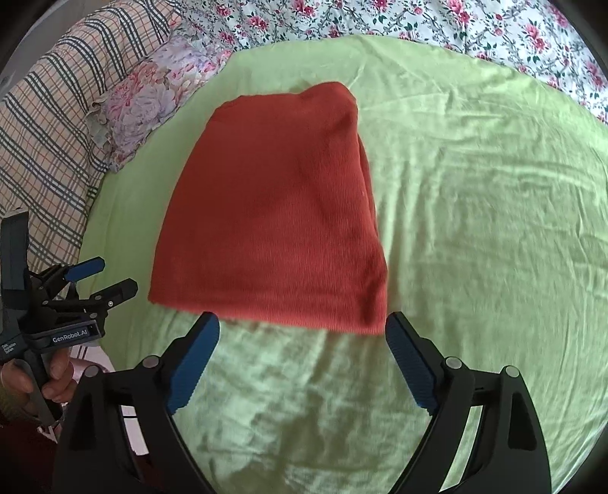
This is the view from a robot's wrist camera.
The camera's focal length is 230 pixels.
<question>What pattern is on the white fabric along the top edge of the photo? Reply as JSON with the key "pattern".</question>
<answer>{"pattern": "floral"}</answer>
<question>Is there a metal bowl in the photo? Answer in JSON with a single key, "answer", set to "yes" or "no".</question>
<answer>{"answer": "no"}</answer>
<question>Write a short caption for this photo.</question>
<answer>Gripper facing a folded red garment on a green sheet</answer>
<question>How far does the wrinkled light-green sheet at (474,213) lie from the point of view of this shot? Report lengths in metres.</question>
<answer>Around 0.186 meters.</answer>
